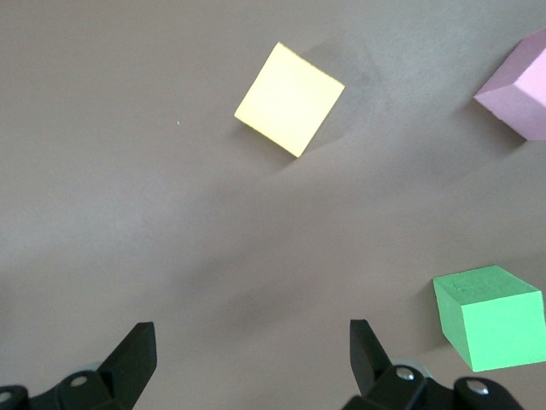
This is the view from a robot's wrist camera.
I need to know: is point (x=300, y=27) nearer the camera than point (x=229, y=381) is?
(A) No (B) Yes
(B) Yes
the camera and point (x=331, y=144) more than 50 cm apart?
(A) Yes (B) No
(B) No
does the camera sit more than 60 cm from the yellow block at (x=290, y=100)
(A) No (B) Yes
(A) No
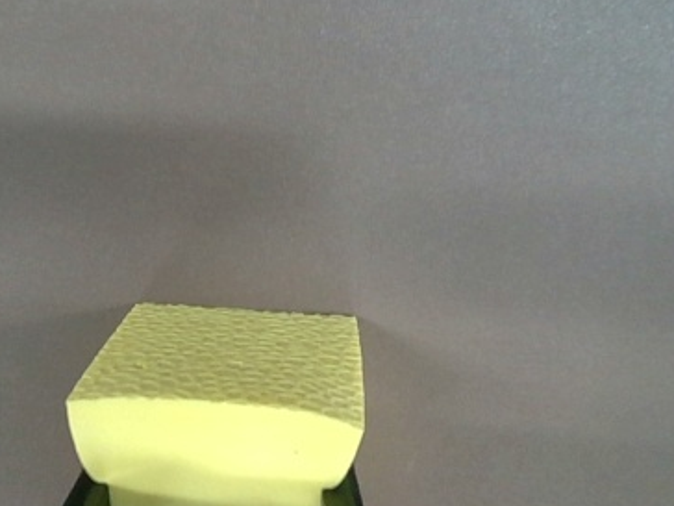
I need to know: is the yellow block at (x=219, y=425) nearer the camera than point (x=276, y=290) is?
(A) No (B) Yes
(B) Yes
the camera and point (x=658, y=191) more than 10 cm apart?
(A) No (B) Yes
(B) Yes
does the camera sit more than 10 cm from point (x=419, y=112)
(A) No (B) Yes
(B) Yes
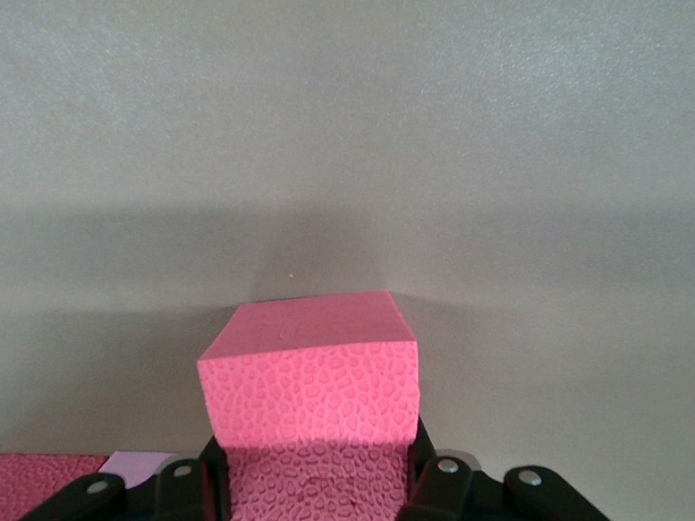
I need to know: is point (x=435, y=515) nearer the camera than the red block at (x=311, y=383) is?
(A) No (B) Yes
(B) Yes
the camera and point (x=237, y=77) more than 10 cm apart?
(A) Yes (B) No
(A) Yes
does the camera sit more than 9 cm from point (x=272, y=15)
(A) No (B) Yes
(B) Yes
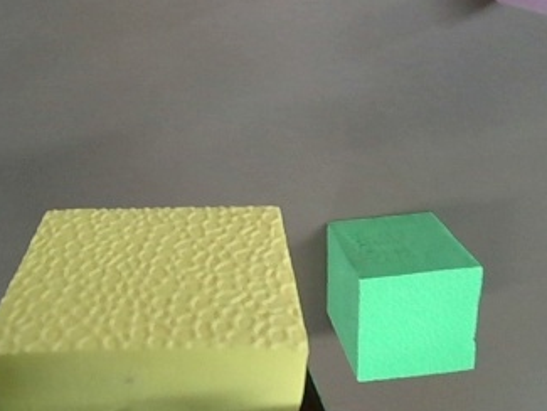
I need to know: is point (x=268, y=329) nearer the camera than point (x=207, y=120) is?
(A) No (B) Yes
(B) Yes
the camera and point (x=347, y=157) more than 57 cm apart?
(A) Yes (B) No
(B) No
does the camera sit more than 91 cm from point (x=477, y=216)
(A) No (B) Yes
(A) No
